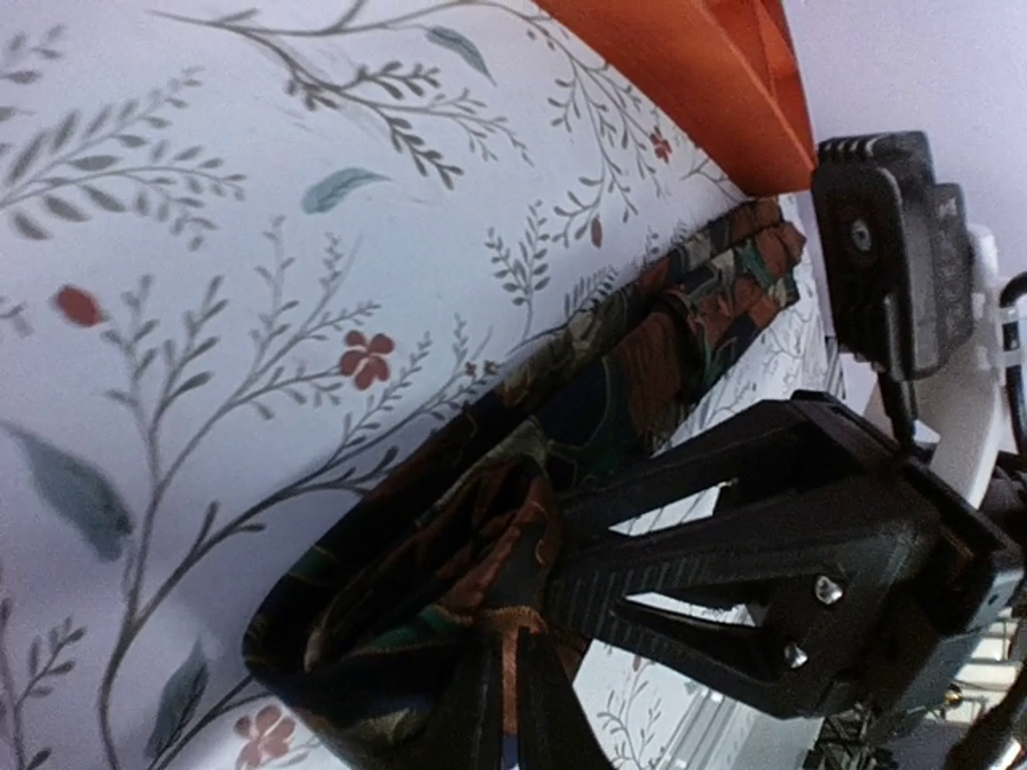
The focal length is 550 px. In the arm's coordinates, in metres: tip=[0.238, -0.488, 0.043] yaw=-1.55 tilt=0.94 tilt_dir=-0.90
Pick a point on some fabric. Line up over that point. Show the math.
Fabric: pixel (358, 637)
Going straight down, the gripper lands at: (391, 605)
Gap right in the picture ≈ -0.021 m
Gap up in the picture ≈ 0.002 m
Picture right, in the arm's axes = (cos(yaw), sin(yaw)) = (cos(-1.55), sin(-1.55)) = (0.021, -1.000)
Picture up, in the arm's axes = (-sin(yaw), cos(yaw)) = (1.000, 0.021)
Move = gap right × picture right + gap up × picture up = -0.021 × (0.021, -1.000) + 0.002 × (1.000, 0.021) = (0.002, 0.021) m
New position = tip + move = (0.238, -0.488) + (0.002, 0.021) = (0.240, -0.467) m
Distance to move = √(0.002² + 0.021²) = 0.021 m
Lined up to begin with (within 0.02 m)? 0.021 ≥ 0.02, so no
